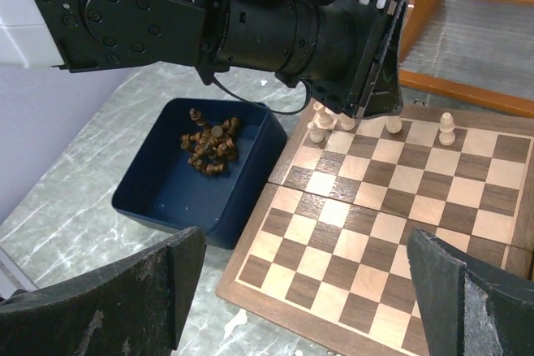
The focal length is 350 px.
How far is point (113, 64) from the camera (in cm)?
19.7
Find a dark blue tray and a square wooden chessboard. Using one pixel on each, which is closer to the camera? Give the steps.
Dark blue tray: pixel (172, 198), depth ≈ 50.8 cm
Square wooden chessboard: pixel (368, 184), depth ≈ 39.0 cm
Comparison: 39.0 < 50.8
Answer: square wooden chessboard
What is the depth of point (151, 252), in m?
0.114
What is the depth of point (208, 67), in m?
0.235
